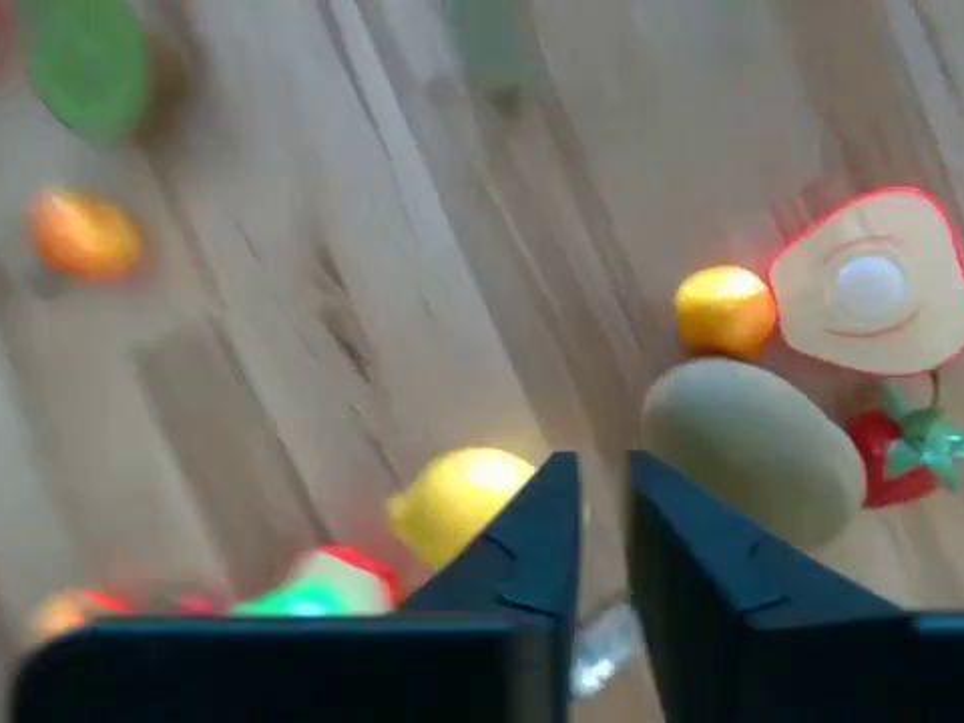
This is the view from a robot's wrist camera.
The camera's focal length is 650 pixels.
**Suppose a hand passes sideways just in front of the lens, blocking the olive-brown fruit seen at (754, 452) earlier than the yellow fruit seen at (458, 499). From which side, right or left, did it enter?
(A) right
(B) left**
(A)

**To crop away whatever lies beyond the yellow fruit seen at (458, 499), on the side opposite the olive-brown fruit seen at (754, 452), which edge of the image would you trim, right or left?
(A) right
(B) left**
(B)

